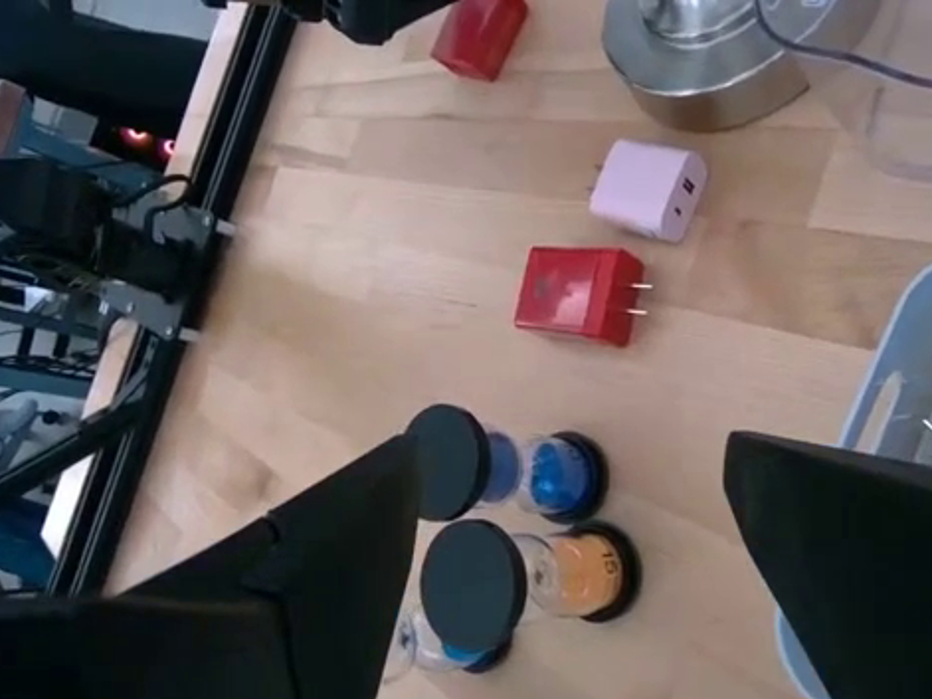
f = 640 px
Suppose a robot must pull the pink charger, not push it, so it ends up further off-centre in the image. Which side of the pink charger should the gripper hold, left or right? right
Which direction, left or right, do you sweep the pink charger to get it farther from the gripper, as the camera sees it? right
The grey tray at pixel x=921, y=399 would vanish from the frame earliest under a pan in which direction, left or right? left
